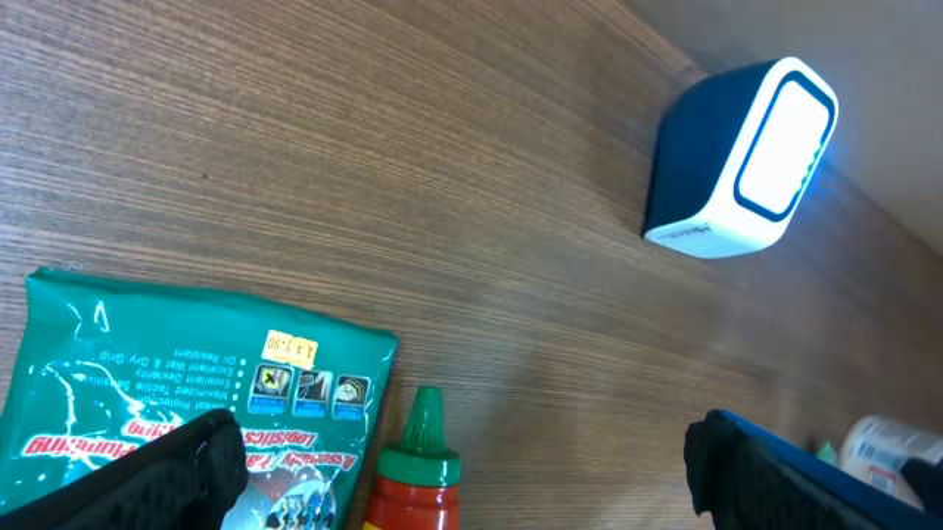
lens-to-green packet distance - 6.9 inches
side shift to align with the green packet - 4.8 inches to the left
